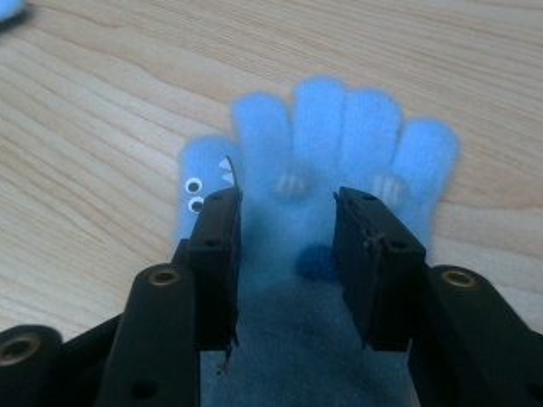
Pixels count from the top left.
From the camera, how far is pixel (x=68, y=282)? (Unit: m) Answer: 0.112 m
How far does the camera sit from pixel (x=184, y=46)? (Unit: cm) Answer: 15.7 cm
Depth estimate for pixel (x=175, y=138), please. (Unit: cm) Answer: 13.6 cm
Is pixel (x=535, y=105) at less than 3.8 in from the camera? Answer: no
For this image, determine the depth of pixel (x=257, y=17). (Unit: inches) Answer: 6.5 in
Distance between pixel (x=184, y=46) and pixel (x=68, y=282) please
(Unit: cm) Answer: 10.6 cm
